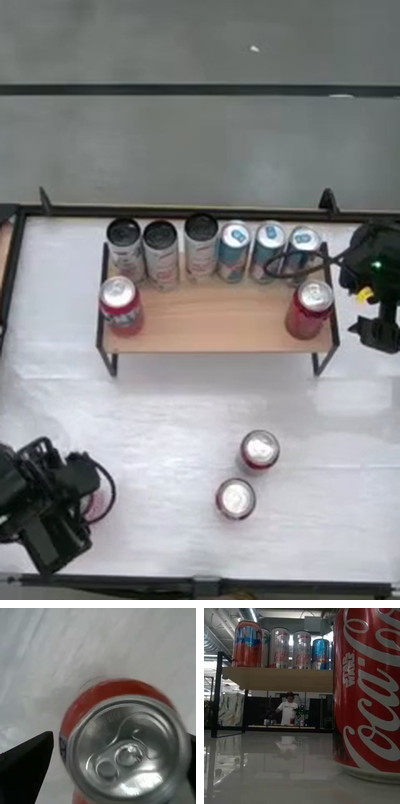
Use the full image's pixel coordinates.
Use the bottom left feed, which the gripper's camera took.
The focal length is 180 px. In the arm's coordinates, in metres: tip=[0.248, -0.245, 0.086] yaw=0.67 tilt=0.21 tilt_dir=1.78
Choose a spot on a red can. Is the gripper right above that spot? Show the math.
Red can: at (125, 752)
Spot straight below the gripper: (113, 738)
Error right in the picture ~ -0.002 m
Error up in the picture ~ 0.008 m (measured parallel to the ground, though from here the point appears below the landing spot)
Picture right, in the arm's axes = (cos(yaw), sin(yaw)) = (cos(0.67), sin(0.67)) = (0.784, 0.621)
Picture up, in the arm's axes = (-sin(yaw), cos(yaw)) = (-0.621, 0.784)
Move = error right * picture right + error up * picture up = -0.002 * (0.784, 0.621) + 0.008 * (-0.621, 0.784) = (-0.007, 0.005) m
New position = tip + move = (0.248, -0.245) + (-0.007, 0.005) = (0.241, -0.240) m
Distance to move = sqrt((-0.007)**2 + 0.005**2) = 0.009 m
Lined up (within 0.02 m)? 0.009 < 0.02, so yes
